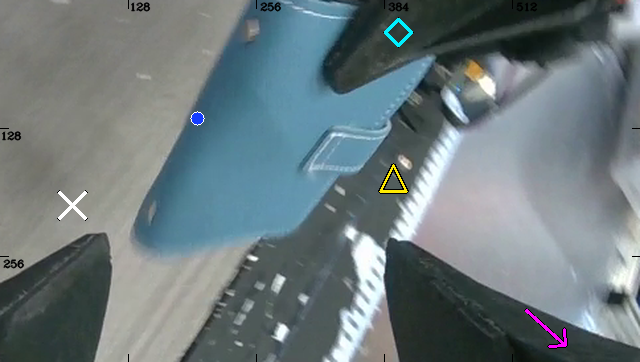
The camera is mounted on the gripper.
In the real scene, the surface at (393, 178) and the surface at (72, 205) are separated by 271mm, point to point.
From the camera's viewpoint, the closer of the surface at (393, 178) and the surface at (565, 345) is the surface at (565, 345).
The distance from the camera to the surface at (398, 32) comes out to 162mm.
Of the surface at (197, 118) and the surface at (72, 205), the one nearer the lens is the surface at (197, 118).
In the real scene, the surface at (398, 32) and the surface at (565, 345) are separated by 106mm, point to point.
